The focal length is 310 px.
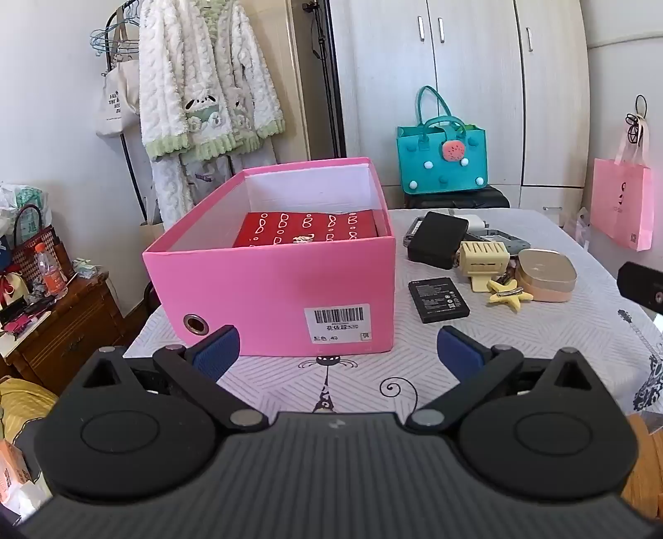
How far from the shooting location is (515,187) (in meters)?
1.084

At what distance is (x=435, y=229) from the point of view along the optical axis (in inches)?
15.61

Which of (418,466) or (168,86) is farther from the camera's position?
(168,86)

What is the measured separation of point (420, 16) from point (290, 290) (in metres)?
1.109

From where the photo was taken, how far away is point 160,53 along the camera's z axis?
2.035ft

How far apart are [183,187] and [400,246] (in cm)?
72.6

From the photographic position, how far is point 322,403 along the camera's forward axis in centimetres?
21.9

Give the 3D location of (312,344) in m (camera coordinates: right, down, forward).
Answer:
(-0.019, 0.075, 0.254)

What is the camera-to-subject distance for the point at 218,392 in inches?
2.66

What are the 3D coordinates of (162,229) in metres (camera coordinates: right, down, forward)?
(-0.721, -0.107, 1.151)

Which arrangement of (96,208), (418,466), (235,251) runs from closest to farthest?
(418,466)
(235,251)
(96,208)

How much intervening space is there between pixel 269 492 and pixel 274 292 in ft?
0.624

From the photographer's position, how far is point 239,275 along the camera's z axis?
22.0 centimetres

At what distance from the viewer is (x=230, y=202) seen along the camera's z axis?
413mm

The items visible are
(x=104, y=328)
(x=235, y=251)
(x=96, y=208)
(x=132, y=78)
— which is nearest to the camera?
(x=235, y=251)

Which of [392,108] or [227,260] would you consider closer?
[227,260]

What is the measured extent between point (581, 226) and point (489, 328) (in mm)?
1175

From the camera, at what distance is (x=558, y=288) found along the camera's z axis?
0.270 metres

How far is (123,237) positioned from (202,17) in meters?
1.008

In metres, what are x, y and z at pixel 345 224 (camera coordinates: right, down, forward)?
(0.014, -0.044, 0.439)

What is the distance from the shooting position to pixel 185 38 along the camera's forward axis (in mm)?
679

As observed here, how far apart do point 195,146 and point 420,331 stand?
32.78 inches

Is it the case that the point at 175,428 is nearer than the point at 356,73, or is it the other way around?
the point at 175,428
